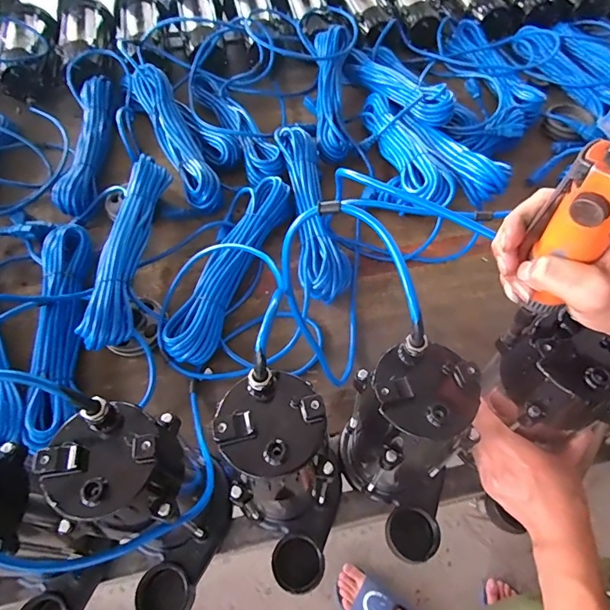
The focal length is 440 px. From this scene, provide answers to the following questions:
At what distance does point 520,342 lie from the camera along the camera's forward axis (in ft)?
1.340

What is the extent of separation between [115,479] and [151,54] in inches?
35.66

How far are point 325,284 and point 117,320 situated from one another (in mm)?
291

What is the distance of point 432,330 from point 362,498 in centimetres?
26.1

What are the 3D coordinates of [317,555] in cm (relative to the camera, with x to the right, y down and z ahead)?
(1.3, 26.5, 46.1)

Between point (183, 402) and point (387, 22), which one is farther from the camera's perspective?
point (387, 22)

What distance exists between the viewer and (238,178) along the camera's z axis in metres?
0.791

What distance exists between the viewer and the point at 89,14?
1009mm

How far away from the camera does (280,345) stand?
62.8cm

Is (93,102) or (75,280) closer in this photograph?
(75,280)

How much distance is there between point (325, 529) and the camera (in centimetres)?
47.7

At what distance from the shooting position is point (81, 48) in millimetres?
934

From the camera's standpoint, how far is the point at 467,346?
24.79 inches

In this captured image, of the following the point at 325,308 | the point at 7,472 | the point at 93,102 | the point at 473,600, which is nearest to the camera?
the point at 7,472

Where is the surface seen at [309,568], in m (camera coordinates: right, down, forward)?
(0.004, 0.273, 0.454)

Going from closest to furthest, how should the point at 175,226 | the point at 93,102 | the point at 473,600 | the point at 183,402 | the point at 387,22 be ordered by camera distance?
the point at 183,402, the point at 175,226, the point at 93,102, the point at 387,22, the point at 473,600

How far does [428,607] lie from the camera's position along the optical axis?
112.2 centimetres

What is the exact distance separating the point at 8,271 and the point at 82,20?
0.670 metres

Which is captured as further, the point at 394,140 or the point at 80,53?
the point at 80,53

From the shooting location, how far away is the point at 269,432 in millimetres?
335

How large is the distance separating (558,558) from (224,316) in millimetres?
471

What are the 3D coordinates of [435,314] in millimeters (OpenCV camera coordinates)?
(197, 15, 659)

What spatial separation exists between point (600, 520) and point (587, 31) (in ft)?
4.286
